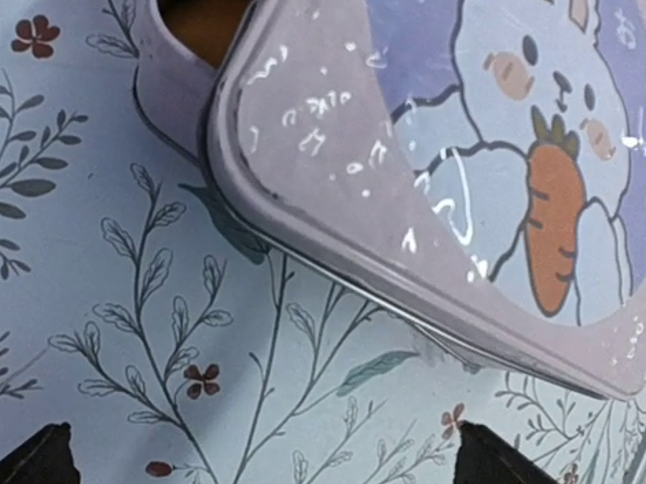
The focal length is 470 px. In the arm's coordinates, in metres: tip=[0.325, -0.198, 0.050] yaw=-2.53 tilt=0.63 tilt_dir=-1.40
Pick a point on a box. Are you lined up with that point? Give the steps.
Box: at (440, 112)
Going straight down, the gripper lands at: (219, 400)
Gap right in the picture ≈ 0.038 m
Gap up in the picture ≈ 0.076 m
Picture right, in the arm's axes = (cos(yaw), sin(yaw)) = (cos(-2.53), sin(-2.53)) = (-0.819, -0.574)
Picture up, in the arm's axes = (-sin(yaw), cos(yaw)) = (0.574, -0.819)
Move = gap right * picture right + gap up * picture up = 0.038 * (-0.819, -0.574) + 0.076 * (0.574, -0.819) = (0.013, -0.084) m
Goal = tip + move = (0.325, -0.198) + (0.013, -0.084) = (0.338, -0.282) m
Length of the move = sqrt(0.013^2 + (-0.084)^2) = 0.085 m
Lined up (within 0.02 m)? 0.085 >= 0.02, so no
